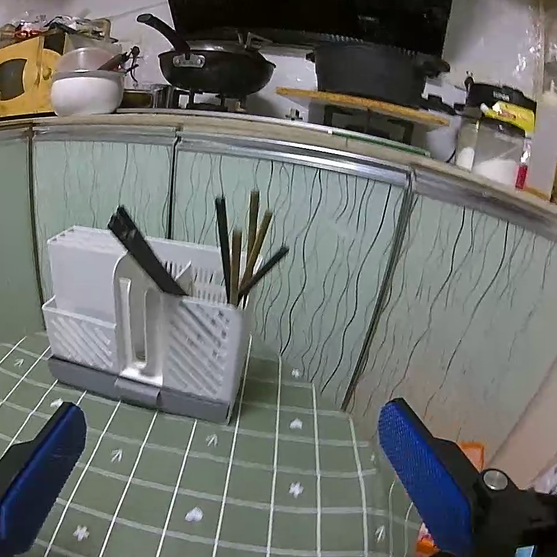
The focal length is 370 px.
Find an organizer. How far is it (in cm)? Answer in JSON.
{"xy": [126, 341], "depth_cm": 39.5}
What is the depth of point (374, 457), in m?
0.380
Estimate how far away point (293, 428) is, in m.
0.424
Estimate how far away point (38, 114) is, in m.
0.956
